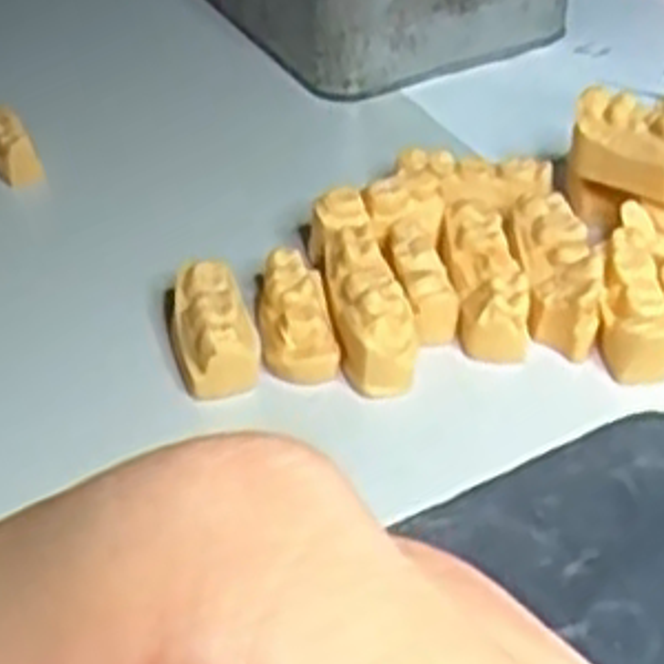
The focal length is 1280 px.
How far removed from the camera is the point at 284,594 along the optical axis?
0.263 ft

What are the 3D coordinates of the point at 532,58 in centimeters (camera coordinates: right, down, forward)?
(6.3, -8.6, 41.0)

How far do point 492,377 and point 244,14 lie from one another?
0.576 ft

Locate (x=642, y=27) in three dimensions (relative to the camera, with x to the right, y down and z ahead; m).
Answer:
(0.100, -0.098, 0.423)

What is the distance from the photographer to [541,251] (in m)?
0.31

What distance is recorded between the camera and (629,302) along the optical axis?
11.79 inches

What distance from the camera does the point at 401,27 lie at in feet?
1.25

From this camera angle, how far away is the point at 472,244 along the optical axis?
31.4cm

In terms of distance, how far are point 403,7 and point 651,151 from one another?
0.325 feet

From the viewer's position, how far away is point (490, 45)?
0.40 metres

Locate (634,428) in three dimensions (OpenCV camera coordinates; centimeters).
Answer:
(6.3, 2.0, 28.0)

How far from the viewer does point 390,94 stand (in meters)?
0.40

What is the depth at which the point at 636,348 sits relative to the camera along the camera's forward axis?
11.35 inches

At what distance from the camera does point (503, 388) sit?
30.2 cm

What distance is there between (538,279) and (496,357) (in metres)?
0.02
